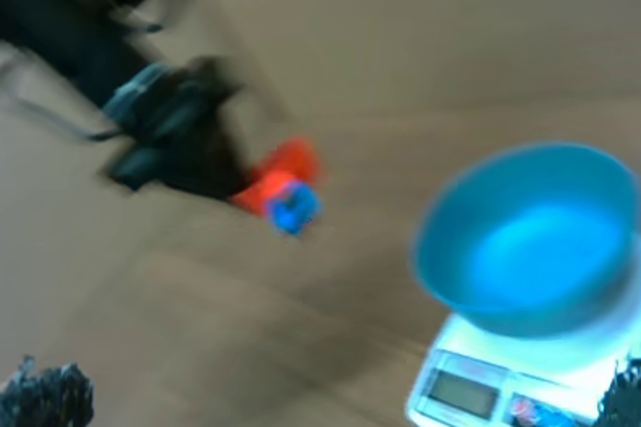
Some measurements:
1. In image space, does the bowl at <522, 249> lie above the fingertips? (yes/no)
Yes
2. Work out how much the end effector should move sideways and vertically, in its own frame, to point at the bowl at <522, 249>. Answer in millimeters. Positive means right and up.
145, -151
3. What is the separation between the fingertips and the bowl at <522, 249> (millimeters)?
384
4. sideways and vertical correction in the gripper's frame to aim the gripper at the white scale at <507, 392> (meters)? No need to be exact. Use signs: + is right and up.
0.11, -0.21
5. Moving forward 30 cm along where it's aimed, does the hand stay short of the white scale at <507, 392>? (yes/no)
No
